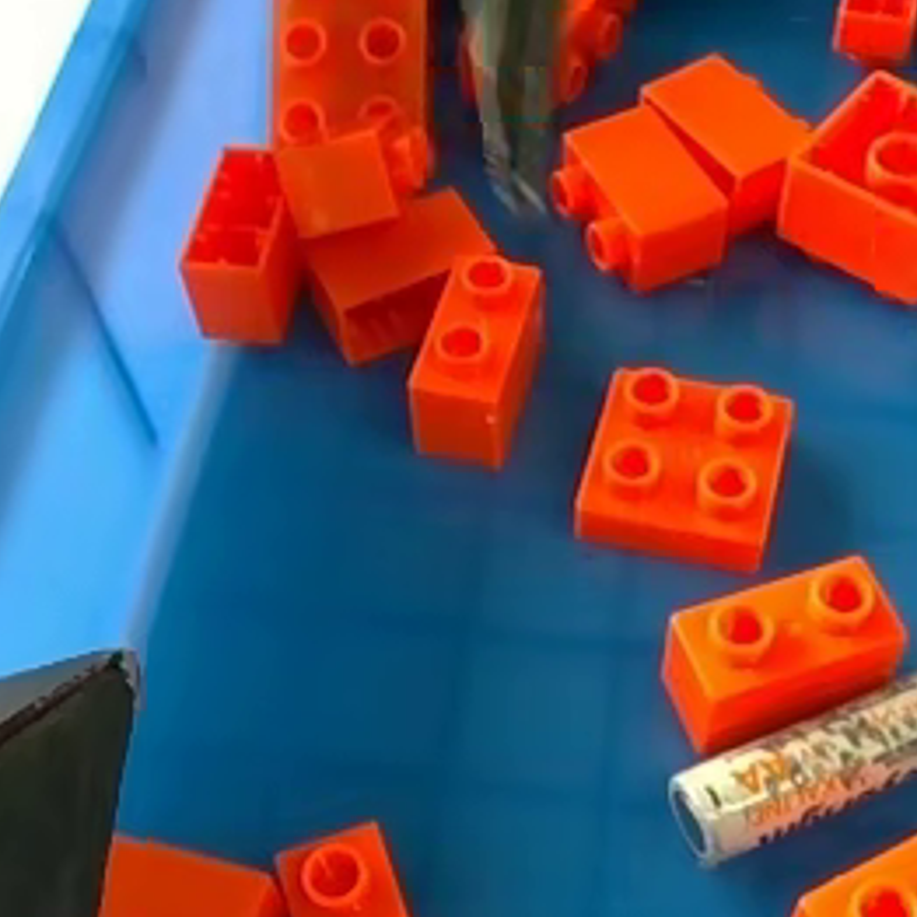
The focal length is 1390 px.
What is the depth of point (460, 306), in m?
0.230
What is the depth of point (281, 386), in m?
0.245
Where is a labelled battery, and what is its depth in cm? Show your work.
Pixel: (813, 768)
Endpoints: (818, 719), (852, 800)
Span in pixels = sqrt((852 - 818)^2 + (800 - 719)^2) = 88 px
Physical span ≈ 1.2 cm
Distance = focal length * physical span / span in pixels = 1390 * 1.2 / 88 = 19.0 cm
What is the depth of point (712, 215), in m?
0.244
